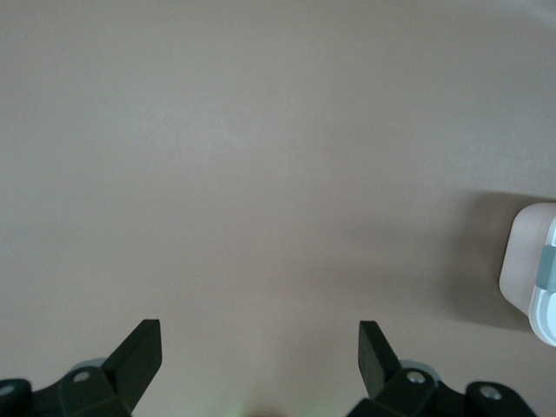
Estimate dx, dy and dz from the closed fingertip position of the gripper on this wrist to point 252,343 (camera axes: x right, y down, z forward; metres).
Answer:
(-0.048, 0.207, 0.523)

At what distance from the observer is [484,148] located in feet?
2.013

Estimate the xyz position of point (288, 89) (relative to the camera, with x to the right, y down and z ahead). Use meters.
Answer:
(0.015, -0.228, 0.622)

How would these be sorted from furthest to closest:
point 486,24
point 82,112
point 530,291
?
point 82,112 > point 486,24 > point 530,291

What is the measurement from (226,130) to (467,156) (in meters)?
0.452

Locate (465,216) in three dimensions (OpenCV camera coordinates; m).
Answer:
(0.348, 0.009, 0.631)

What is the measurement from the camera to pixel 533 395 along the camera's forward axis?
664mm

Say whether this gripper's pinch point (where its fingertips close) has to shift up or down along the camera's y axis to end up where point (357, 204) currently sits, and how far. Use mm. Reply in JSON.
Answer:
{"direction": "up", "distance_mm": 77}

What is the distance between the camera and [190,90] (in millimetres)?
634

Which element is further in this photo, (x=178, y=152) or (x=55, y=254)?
(x=55, y=254)

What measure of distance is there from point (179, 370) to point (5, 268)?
0.424 metres

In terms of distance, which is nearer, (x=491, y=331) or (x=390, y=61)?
(x=390, y=61)

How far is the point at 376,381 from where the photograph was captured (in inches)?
4.82

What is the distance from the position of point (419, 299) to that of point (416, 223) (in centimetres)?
15.0

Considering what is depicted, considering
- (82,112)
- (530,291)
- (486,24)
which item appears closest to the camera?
(530,291)

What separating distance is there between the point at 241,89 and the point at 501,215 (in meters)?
0.541

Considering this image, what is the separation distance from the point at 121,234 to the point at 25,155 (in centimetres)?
24.7

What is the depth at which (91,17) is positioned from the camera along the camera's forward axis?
0.629 m

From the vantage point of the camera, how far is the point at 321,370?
685 millimetres

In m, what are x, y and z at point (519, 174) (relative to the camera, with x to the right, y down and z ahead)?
(0.439, -0.070, 0.615)

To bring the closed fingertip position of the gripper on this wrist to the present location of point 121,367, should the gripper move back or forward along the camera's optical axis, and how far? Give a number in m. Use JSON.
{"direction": "back", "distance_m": 0.048}

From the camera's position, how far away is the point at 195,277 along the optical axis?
0.678 m

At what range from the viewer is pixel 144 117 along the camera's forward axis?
0.645 metres

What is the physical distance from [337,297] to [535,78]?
535 mm

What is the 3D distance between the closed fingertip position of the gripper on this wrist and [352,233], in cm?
50.6

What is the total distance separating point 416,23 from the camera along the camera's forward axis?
1.953ft

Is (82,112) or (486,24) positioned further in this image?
(82,112)
